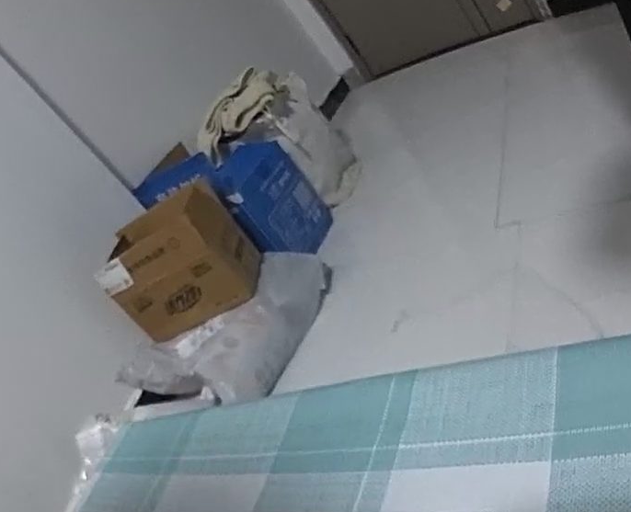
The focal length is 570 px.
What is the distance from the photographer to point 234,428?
308 millimetres

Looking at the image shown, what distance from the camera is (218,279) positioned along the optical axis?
1093 millimetres

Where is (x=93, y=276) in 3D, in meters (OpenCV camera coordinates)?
(-0.480, 0.029, 1.178)

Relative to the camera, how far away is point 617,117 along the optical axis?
1.194 meters

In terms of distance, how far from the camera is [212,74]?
68.61 inches

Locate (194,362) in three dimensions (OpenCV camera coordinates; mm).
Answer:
(-231, 201, 1053)

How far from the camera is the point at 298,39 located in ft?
7.461

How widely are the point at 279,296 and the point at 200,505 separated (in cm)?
85.8

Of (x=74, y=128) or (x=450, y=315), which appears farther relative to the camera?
(x=74, y=128)

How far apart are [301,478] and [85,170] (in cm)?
115.9

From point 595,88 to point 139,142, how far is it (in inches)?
47.08

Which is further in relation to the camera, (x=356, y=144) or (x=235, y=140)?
(x=356, y=144)

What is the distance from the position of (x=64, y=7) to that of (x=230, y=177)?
2.271 ft

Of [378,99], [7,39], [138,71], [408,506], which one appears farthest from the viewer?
[378,99]

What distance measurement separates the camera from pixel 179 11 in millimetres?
1710

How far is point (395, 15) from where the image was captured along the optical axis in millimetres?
2240

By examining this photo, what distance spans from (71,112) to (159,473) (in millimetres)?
1168

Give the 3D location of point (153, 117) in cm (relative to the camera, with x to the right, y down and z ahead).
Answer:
(-42.0, -39.5, 147.5)

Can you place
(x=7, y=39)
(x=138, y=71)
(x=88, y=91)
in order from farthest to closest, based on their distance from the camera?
(x=138, y=71) > (x=88, y=91) > (x=7, y=39)

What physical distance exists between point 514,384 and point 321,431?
0.324ft

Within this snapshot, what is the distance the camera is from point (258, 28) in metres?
2.053

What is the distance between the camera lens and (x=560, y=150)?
1.205 m

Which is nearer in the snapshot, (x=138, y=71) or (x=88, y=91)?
(x=88, y=91)
